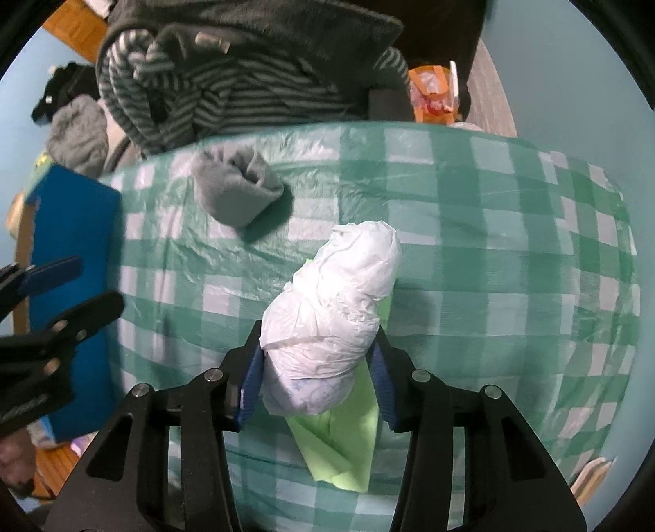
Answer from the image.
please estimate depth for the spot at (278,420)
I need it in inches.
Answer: The estimated depth of the spot at (278,420) from the camera is 6.4 in.
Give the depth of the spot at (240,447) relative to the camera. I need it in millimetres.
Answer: The distance from the camera to the spot at (240,447) is 166 mm.
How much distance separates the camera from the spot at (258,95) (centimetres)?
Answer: The z-distance from the camera to the spot at (258,95) is 34.3 cm.
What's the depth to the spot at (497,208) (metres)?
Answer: Relative to the camera, the spot at (497,208) sits at a depth of 0.144 m.
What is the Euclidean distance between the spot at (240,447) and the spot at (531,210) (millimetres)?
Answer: The spot at (531,210) lies at a distance from the spot at (240,447) of about 301 mm.
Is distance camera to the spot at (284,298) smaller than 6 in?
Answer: Yep
